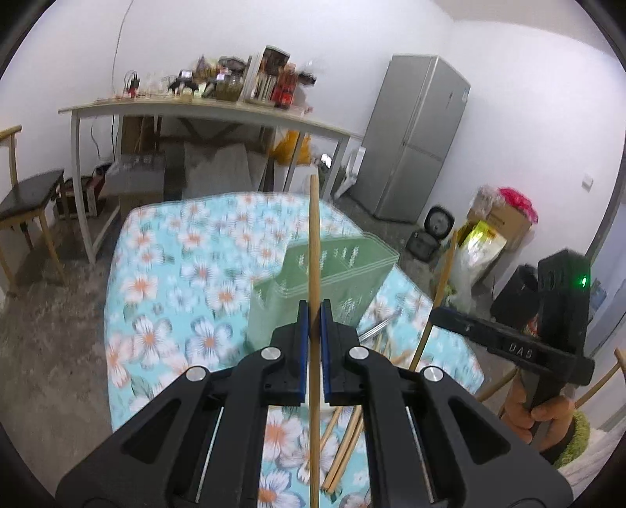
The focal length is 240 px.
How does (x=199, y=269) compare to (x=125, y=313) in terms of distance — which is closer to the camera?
(x=125, y=313)

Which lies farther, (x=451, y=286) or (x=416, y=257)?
(x=416, y=257)

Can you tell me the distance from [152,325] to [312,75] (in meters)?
2.019

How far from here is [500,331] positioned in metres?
0.136

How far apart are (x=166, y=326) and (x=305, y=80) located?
6.497 ft

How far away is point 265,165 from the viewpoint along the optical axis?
142.3 cm

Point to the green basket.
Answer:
[333, 269]

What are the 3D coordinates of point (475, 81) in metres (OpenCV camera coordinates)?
(1.673, -1.737, 1.602)

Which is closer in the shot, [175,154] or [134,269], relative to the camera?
[134,269]

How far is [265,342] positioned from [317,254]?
155 millimetres

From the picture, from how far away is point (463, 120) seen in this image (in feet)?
6.084

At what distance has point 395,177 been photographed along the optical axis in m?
1.969

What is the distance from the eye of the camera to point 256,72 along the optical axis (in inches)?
40.22

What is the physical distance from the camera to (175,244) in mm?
397

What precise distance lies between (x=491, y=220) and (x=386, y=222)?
39.71 inches

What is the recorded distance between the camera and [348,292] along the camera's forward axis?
268 mm

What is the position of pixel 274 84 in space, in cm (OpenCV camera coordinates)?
(-20.7, -85.6, 102.6)

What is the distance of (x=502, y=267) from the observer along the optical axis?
161.1 centimetres
